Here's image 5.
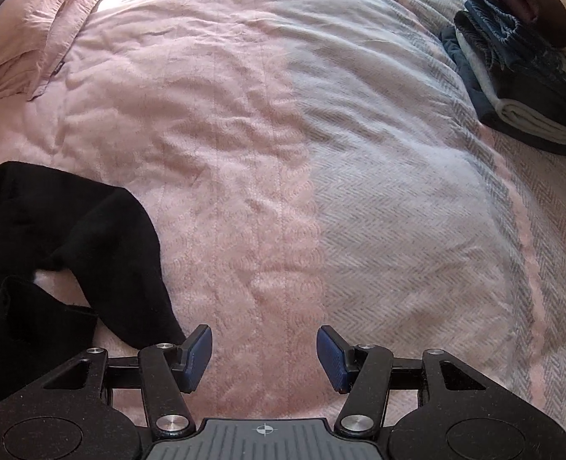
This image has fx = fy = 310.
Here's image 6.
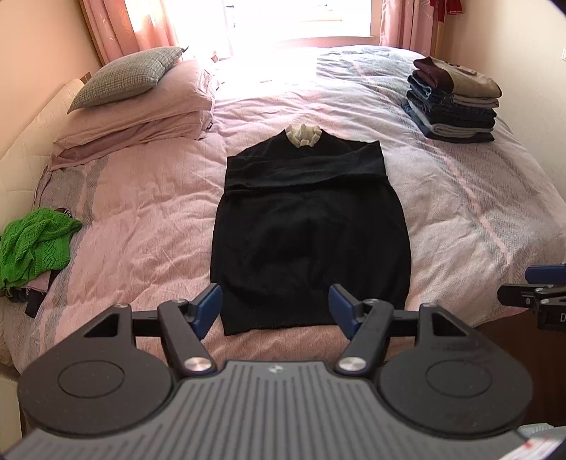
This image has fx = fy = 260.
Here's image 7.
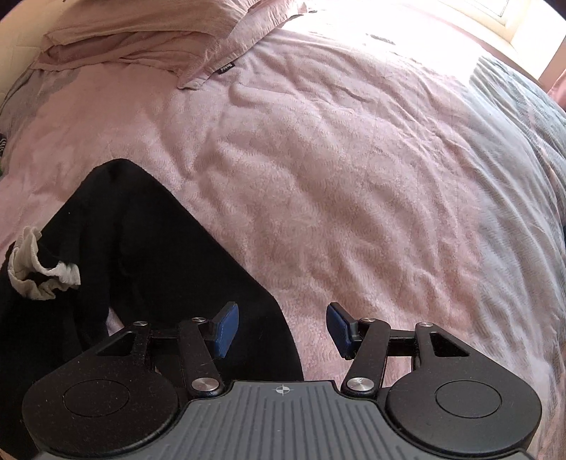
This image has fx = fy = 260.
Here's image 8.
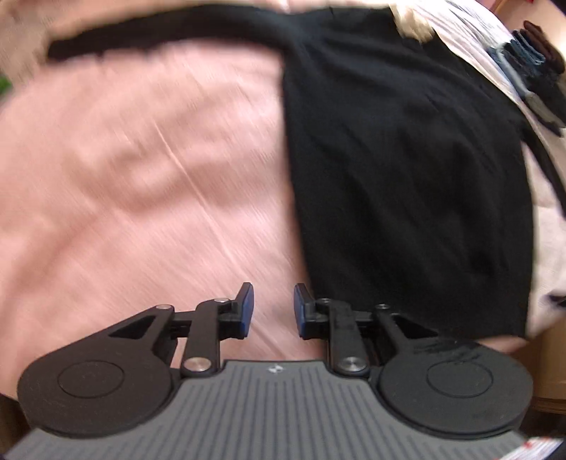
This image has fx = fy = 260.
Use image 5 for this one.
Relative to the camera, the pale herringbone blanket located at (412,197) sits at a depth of 29.4 centimetres.
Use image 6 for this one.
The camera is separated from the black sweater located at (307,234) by 51.1 centimetres.
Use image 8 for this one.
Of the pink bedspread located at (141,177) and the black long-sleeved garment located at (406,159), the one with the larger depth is the black long-sleeved garment.
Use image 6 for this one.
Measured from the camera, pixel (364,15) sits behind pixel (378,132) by 75.2 centimetres.
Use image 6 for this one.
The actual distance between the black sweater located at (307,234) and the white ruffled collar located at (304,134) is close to 32.5 centimetres.
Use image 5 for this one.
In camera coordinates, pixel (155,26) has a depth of 41.7 centimetres.
